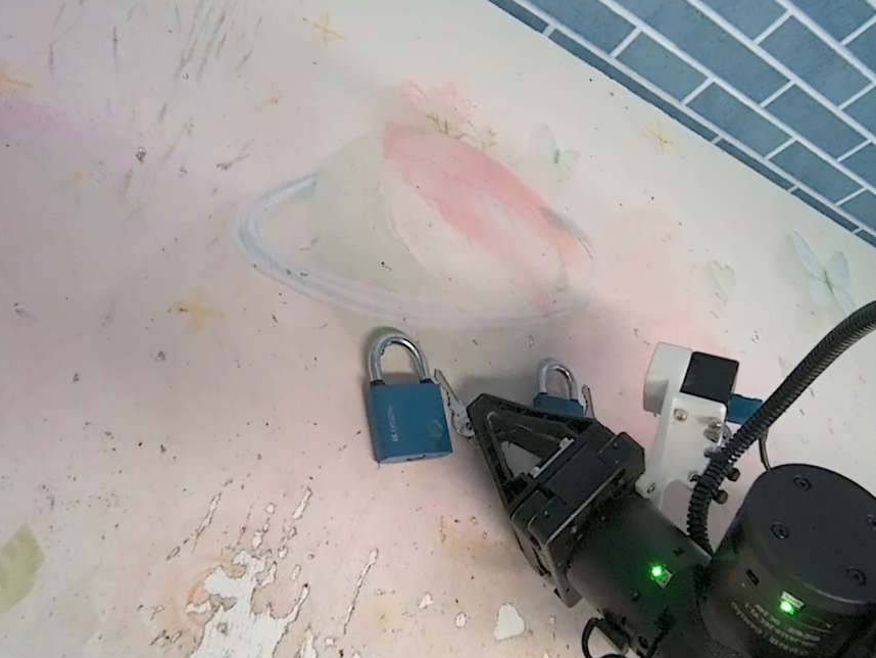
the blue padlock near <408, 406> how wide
0.042 metres
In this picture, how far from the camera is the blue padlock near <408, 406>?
0.383 metres
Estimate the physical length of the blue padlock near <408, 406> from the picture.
0.078 metres
